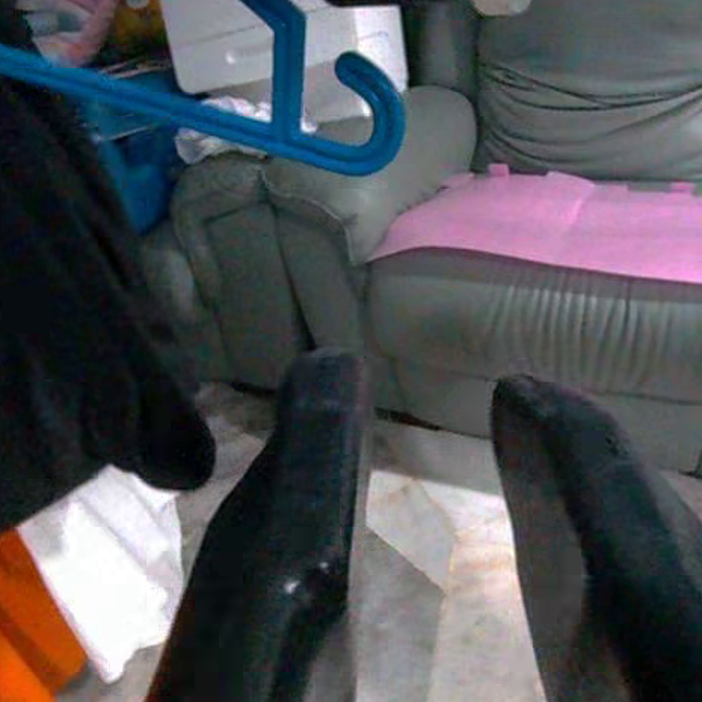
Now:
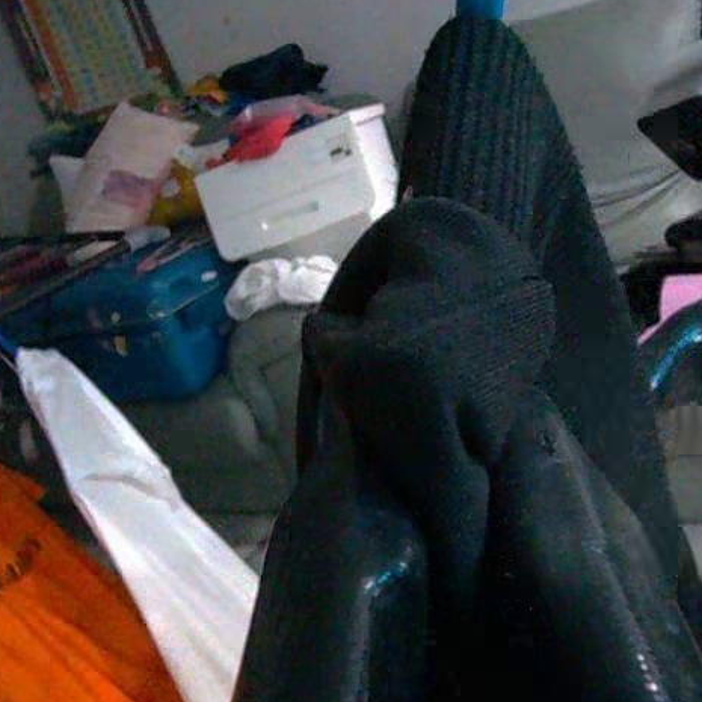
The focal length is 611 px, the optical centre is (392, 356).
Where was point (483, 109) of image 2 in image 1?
moved
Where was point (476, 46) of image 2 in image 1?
moved
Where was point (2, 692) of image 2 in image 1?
out of view
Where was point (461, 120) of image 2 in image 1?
moved
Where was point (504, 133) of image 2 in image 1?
moved
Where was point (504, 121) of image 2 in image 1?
moved
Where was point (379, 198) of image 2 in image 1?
[364, 48]
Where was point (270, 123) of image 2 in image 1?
out of view
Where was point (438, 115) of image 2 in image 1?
moved
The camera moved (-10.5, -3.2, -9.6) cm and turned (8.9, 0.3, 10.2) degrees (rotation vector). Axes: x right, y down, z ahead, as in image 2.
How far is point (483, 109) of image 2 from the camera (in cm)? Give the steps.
Match in image 1: it moved, so can't triangulate
Depth by eye: about 10.2 cm
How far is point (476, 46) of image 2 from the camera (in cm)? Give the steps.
Match in image 1: it moved, so can't triangulate
Depth by eye: about 10.6 cm
